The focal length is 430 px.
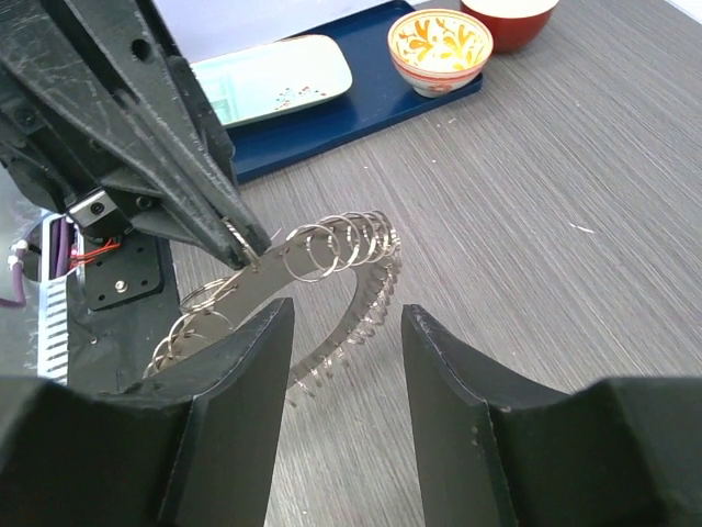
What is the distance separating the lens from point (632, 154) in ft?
1.446

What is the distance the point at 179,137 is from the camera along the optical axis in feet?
0.491

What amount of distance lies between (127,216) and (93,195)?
0.058 ft

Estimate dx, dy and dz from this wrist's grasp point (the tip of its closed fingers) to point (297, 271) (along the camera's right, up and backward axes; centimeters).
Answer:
(-1.8, 1.5, -1.3)

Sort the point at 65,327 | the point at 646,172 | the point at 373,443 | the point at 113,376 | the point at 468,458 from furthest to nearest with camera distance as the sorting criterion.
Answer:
the point at 646,172 → the point at 65,327 → the point at 113,376 → the point at 373,443 → the point at 468,458

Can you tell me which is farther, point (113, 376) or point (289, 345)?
point (113, 376)

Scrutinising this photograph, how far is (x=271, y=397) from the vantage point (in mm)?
117

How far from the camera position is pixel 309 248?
0.163 metres

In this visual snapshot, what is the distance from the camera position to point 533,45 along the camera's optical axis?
54.7 centimetres

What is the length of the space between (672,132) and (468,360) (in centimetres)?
50.2

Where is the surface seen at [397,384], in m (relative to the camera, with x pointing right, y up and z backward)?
(0.035, -0.095, -0.336)

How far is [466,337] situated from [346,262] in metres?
0.213

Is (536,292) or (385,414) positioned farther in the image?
(536,292)

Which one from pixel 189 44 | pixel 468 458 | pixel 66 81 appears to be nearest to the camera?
pixel 468 458

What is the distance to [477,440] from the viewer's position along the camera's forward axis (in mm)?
63

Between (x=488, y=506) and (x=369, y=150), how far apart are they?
1.429 feet

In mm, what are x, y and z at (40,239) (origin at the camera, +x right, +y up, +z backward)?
(-325, 24, -442)

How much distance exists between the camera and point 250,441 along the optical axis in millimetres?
94

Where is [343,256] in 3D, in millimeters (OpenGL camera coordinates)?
(-3, 3, -172)

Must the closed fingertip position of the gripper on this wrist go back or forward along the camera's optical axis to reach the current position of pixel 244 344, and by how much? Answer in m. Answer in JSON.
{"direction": "back", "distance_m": 0.045}

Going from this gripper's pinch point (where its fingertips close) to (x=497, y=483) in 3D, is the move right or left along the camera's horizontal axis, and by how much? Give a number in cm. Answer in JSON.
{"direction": "right", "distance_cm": 2.3}

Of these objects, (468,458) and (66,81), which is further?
(66,81)

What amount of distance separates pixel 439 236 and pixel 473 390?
0.339m

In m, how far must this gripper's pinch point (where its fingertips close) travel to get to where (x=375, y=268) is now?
0.048

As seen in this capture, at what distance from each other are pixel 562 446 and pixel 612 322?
0.361 metres

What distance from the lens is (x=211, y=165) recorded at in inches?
5.92

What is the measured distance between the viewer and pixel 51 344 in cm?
37.5
